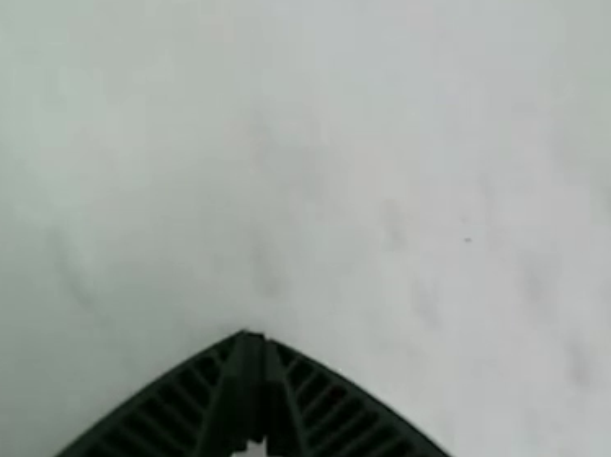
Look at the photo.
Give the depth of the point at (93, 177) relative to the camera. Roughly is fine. Approx. 0.12 m
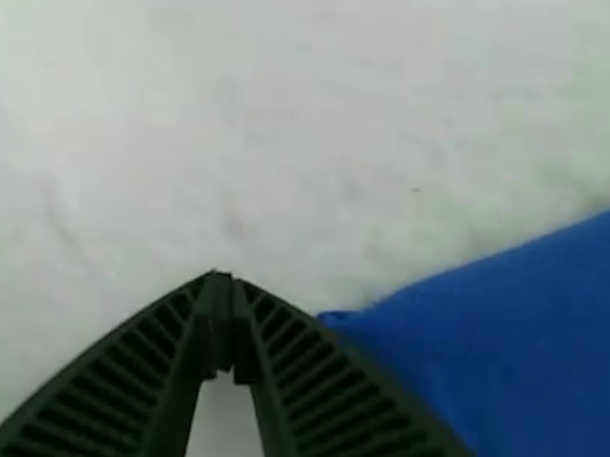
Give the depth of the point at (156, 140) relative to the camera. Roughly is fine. Approx. 0.12 m
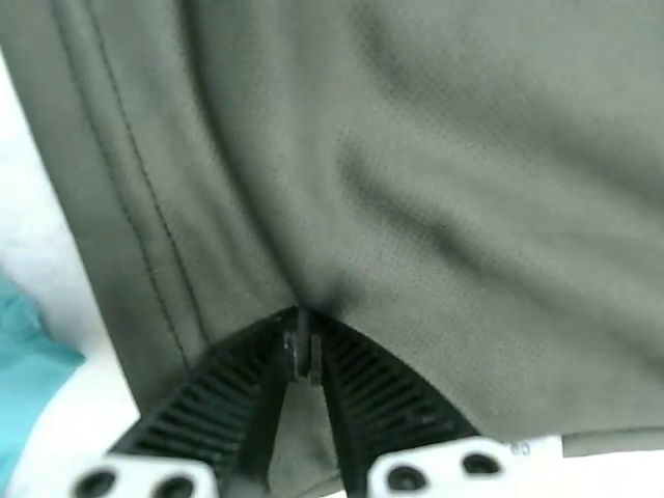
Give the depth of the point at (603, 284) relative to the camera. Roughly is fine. Approx. 0.13 m
